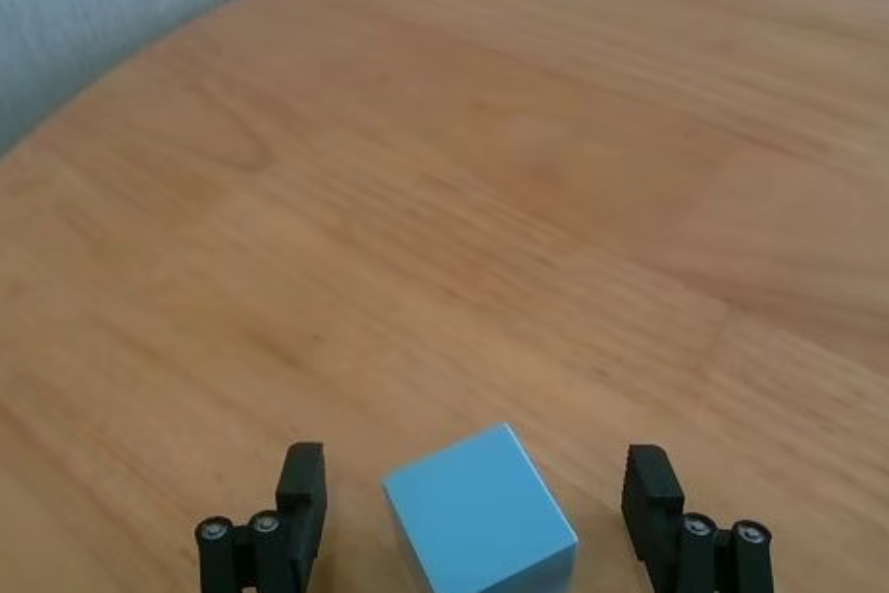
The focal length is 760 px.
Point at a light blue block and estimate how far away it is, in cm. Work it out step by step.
Position in the image: (495, 541)
Edges: (420, 563), (552, 500)
Apparent span = √((552 - 420)² + (563 - 500)²) = 146 px
Actual span ≈ 2.9 cm
Distance = focal length × actual span / apparent span = 760 × 2.9 / 146 = 15.1 cm
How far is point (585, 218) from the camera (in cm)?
25.0
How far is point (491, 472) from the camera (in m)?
0.156
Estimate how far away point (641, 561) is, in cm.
16.2
